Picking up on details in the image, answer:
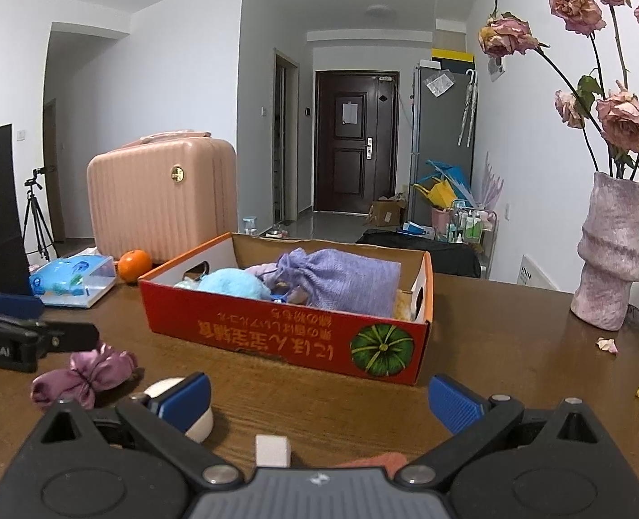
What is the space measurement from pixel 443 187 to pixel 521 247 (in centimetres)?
121.6

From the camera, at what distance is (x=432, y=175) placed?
262.0 centimetres

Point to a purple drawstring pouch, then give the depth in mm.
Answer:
(343, 283), 317 mm

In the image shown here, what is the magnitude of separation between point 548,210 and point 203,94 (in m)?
2.729

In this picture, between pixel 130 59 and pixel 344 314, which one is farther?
pixel 130 59

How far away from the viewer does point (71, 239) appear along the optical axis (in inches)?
142.97

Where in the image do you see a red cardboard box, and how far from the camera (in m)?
[275, 332], 0.320 m

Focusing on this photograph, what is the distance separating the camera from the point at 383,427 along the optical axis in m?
0.248

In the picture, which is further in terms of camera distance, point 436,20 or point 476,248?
point 436,20

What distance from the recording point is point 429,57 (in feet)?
12.486

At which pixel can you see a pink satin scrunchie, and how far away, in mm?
(85,373), 240 mm

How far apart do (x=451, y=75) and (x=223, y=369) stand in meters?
3.028

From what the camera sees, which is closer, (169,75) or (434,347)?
(434,347)

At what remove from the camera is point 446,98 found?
254.0 cm

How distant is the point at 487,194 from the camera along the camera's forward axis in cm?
207.6

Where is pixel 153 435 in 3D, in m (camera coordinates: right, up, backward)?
(-0.039, -0.039, -0.063)

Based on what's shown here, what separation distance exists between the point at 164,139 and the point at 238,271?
15.20 inches

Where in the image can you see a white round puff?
(198, 423)

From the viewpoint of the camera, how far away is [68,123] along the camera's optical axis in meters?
3.023

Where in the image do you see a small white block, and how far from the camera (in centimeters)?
(271, 451), 18.8 centimeters

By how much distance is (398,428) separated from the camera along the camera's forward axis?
0.247 m

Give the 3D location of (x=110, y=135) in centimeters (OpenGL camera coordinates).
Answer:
(-223.0, 140.6, -293.8)
